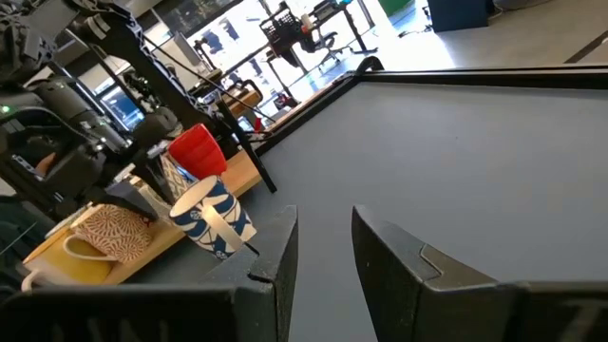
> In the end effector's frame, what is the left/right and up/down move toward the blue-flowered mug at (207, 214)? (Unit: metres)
left by 0.105, down by 0.087
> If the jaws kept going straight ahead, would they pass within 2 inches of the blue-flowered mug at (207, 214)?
No.
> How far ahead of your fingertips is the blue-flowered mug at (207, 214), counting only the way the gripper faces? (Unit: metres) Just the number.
0.172
